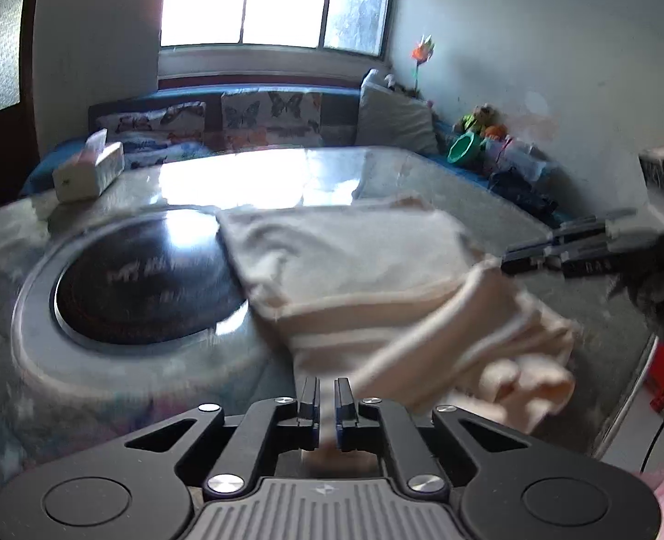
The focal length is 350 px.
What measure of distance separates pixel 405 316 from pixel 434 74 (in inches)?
112.79

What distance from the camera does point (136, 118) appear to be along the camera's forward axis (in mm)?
1481

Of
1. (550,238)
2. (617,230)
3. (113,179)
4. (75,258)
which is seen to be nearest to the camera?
(617,230)

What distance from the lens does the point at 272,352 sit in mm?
247

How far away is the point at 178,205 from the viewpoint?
1.444 ft

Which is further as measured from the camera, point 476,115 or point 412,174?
point 476,115

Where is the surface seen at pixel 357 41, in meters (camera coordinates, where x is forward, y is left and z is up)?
(2.718, -0.245, 2.164)

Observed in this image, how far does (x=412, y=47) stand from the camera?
2554 millimetres

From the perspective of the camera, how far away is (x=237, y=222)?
0.388 meters

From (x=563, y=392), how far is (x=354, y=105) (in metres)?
2.293

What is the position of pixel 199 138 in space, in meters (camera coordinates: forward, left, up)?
(1.702, 0.720, 0.735)

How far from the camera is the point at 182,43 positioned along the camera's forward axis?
6.791 ft

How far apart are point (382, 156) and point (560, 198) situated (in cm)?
170.3

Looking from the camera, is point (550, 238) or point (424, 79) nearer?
point (550, 238)

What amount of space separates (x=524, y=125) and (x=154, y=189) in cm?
227.9

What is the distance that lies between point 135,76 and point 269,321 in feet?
6.647

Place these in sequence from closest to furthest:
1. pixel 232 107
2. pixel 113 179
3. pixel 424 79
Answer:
pixel 113 179 → pixel 232 107 → pixel 424 79

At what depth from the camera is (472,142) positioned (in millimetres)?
1950

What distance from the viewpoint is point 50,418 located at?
0.520 feet

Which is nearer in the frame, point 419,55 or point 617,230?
point 617,230

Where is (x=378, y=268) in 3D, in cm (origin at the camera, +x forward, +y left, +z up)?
(34.0, -4.6, 0.1)

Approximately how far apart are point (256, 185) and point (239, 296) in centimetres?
27.2

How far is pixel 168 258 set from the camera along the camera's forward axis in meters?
0.336
